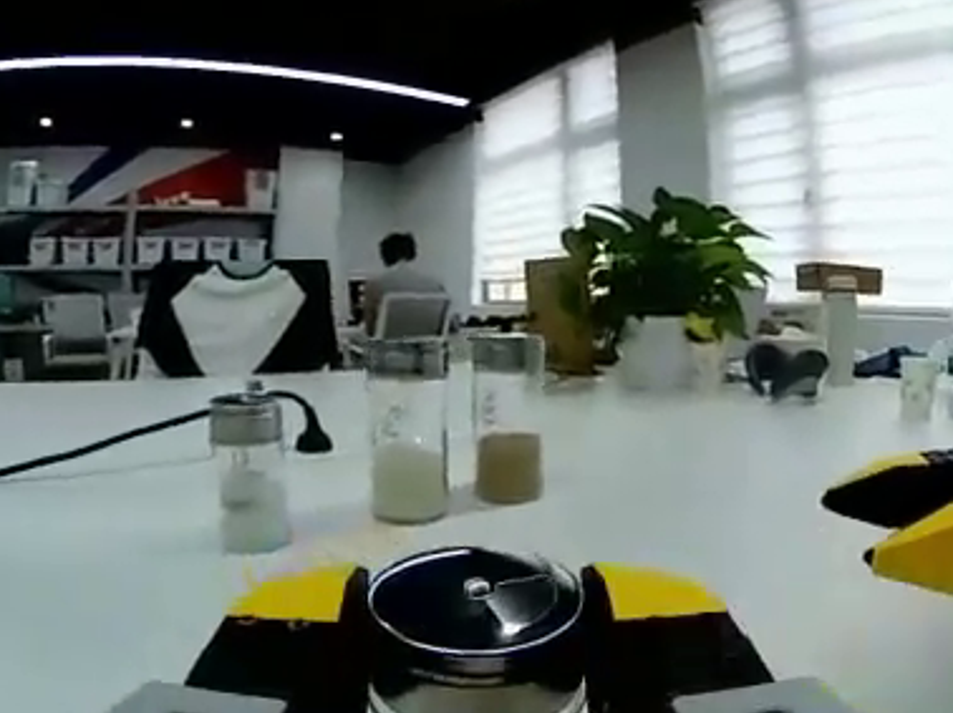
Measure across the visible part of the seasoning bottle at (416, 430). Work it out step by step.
True size ≈ 4.8 cm
Edge pixels: (371, 430), (444, 430)
Size in the image = 444 - 371 = 73 px
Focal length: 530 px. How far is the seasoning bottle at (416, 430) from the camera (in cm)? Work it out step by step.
Depth = focal length · true size / size in the image = 530 · 4.8 / 73 = 34.8 cm
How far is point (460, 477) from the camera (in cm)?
43.8
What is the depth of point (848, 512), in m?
0.159
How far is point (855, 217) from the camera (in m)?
1.873
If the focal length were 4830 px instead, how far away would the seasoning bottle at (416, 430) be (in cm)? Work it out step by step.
Depth = focal length · true size / size in the image = 4830 · 4.8 / 73 = 317.6 cm
